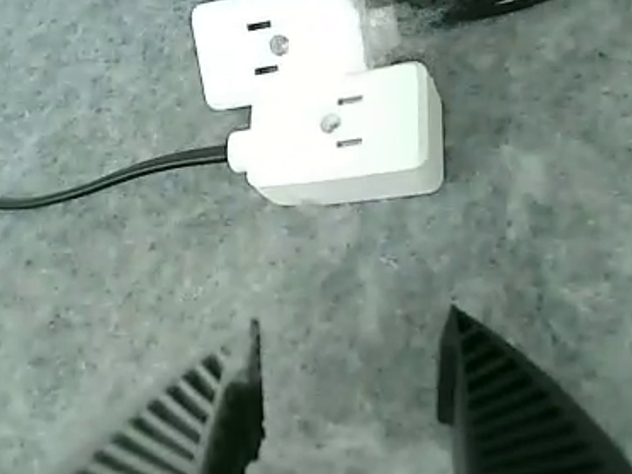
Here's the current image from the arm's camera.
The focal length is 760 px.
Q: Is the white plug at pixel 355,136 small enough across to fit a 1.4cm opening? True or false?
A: False
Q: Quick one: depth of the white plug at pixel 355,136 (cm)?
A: 19.4
